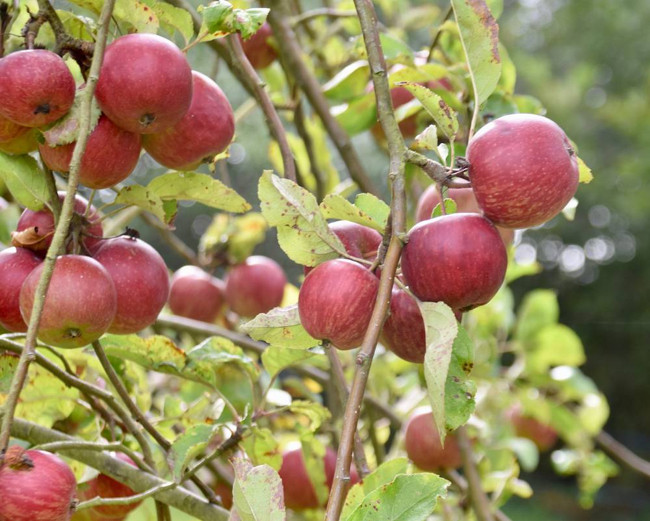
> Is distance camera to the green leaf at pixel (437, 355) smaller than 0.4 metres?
no
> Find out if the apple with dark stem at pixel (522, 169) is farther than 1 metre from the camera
no
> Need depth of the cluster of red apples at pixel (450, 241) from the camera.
About 0.726 metres.
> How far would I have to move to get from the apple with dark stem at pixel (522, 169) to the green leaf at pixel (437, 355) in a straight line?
Estimated: 0.131 metres.
